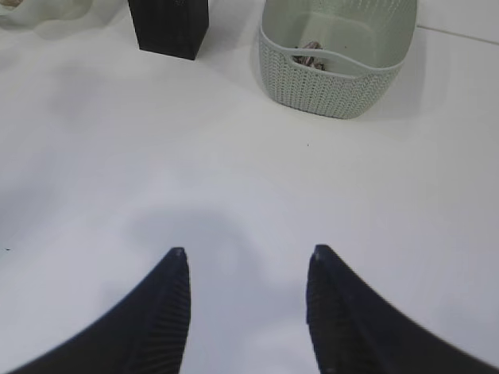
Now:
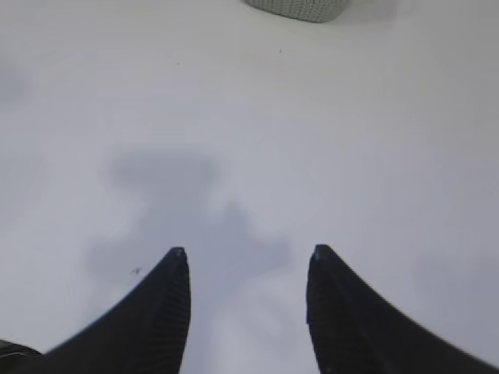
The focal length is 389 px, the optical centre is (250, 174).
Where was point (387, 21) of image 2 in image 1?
[414, 117]
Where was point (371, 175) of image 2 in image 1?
[407, 275]
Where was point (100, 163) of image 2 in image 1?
[130, 258]
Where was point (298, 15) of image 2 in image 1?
[326, 111]
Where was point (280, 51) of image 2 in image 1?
[309, 145]
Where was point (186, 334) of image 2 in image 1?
on the gripper
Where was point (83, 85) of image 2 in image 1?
[118, 178]
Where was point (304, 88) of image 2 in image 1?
[334, 182]
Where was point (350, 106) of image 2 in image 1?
[381, 201]
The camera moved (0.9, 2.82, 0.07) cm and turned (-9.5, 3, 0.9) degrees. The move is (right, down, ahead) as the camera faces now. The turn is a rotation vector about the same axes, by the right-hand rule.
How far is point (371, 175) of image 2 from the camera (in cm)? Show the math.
In image 1: (407, 275)
Lens distortion: small
With the camera's turn undone = (407, 275) rotated by (9.5, -3, -0.9) degrees = (381, 205)
Parallax in y = 205 - 175 = 30 px
Pixels from centre = 205 - 174 = 31 px
Depth = (focal length · move down - pixels from centre · move ahead) / parallax = (389 · 2.82 - 31 · 0.07) / 30 = (1096.98 - 2.17) / 30 = 1094.81 / 30 = 36.5 cm
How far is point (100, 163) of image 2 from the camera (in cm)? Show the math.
In image 1: (130, 258)
Lens distortion: small
With the camera's turn undone = (130, 258) rotated by (9.5, -3, -0.9) degrees = (111, 195)
Parallax in y = 195 - 163 = 32 px
Pixels from centre = 195 - 174 = 21 px
Depth = (focal length · move down - pixels from centre · move ahead) / parallax = (389 · 2.82 - 21 · 0.07) / 32 = (1096.98 - 1.47) / 32 = 1095.51 / 32 = 34.2 cm
